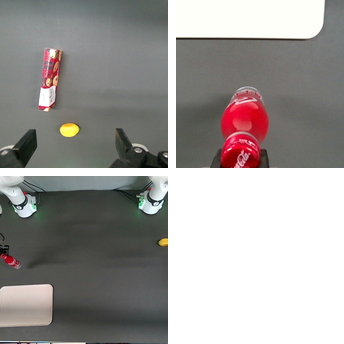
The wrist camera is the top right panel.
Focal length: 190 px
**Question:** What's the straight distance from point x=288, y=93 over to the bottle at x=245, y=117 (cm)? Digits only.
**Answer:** 28.6

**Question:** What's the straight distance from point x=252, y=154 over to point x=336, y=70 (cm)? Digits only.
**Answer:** 38.0

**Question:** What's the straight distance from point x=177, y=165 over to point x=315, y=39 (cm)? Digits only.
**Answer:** 44.7

